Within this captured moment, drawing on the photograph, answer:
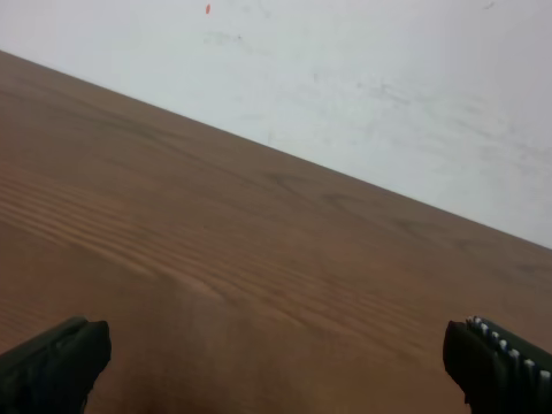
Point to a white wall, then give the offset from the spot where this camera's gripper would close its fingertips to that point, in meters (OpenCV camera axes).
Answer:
(370,93), offset (0.141, -0.202, 0.458)

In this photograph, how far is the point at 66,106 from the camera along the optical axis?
0.510 m

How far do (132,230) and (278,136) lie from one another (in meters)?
0.317

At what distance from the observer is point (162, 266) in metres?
0.327

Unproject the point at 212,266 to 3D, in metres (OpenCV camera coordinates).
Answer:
(-0.059, 0.055, 0.346)

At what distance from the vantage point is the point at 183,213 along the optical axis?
398mm

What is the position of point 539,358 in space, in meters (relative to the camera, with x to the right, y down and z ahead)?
(0.050, 0.029, 0.070)

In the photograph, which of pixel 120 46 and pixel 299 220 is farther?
pixel 120 46

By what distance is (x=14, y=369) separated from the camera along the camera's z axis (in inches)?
2.60

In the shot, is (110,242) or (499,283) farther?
(499,283)

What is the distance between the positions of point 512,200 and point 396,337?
401mm

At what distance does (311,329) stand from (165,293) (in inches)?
4.98

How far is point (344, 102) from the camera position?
0.564 metres

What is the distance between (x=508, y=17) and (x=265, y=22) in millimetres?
325

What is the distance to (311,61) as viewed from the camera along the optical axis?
1.779ft

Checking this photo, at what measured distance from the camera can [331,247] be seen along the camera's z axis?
1.417 feet

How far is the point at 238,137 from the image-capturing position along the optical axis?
0.608 metres
